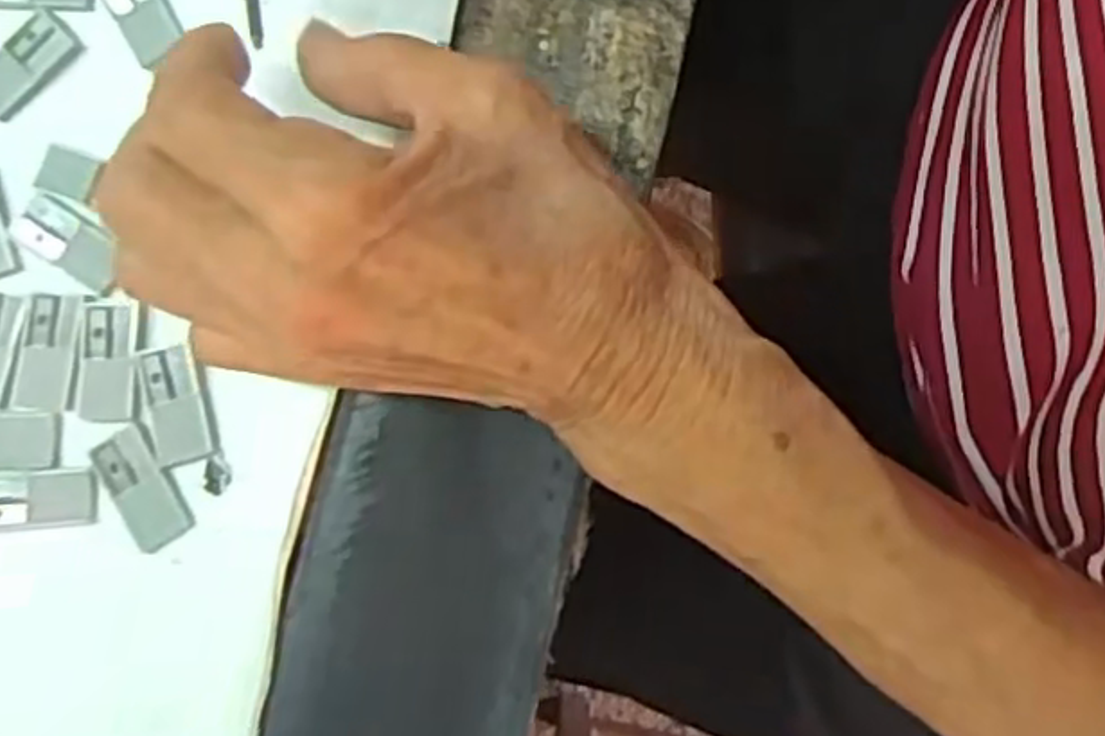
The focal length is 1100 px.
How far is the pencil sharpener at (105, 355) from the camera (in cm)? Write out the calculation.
Edges: (105, 302), (105, 423)
Actual size ≈ 2.8 cm
Apparent size = 423 − 302 = 121 px
Depth = focal length × actual size ÷ apparent size = 1100 × 2.8 ÷ 121 = 25.5 cm
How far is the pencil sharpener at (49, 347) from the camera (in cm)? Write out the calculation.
Edges: (55, 295), (37, 411)
Actual size ≈ 2.8 cm
Apparent size = √((55 − 37)² + (411 − 295)²) = 117 px
Depth = focal length × actual size ÷ apparent size = 1100 × 2.8 ÷ 117 = 26.3 cm
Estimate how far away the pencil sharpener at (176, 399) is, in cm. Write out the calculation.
Edges: (160, 348), (188, 464)
Actual size ≈ 2.8 cm
Apparent size = √((188 − 160)² + (464 − 348)²) = 119 px
Depth = focal length × actual size ÷ apparent size = 1100 × 2.8 ÷ 119 = 25.9 cm
